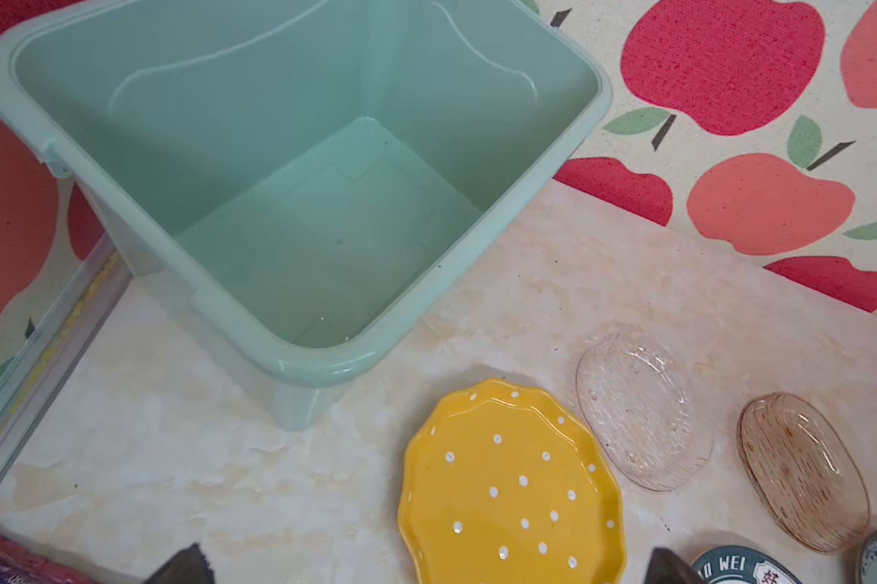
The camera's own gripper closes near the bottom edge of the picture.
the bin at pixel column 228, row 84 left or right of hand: left
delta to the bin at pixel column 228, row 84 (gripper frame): 0.150 m to the left, 0.063 m up and 0.347 m forward
